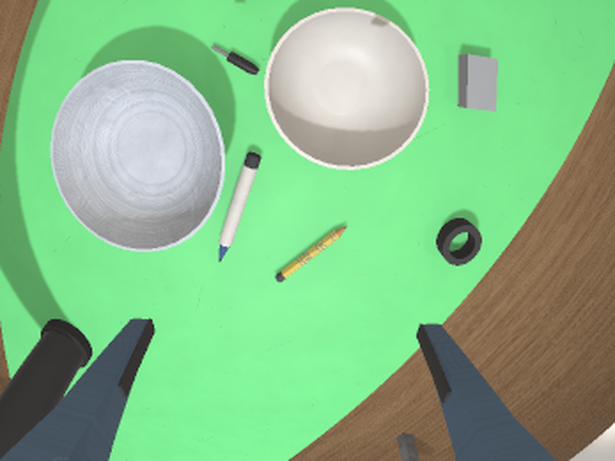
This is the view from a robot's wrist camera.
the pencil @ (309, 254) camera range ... 340 mm.
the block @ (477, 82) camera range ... 260 mm.
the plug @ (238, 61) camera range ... 256 mm.
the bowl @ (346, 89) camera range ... 277 mm.
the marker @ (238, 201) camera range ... 307 mm.
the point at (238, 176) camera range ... 311 mm.
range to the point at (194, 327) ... 390 mm.
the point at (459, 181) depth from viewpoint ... 321 mm.
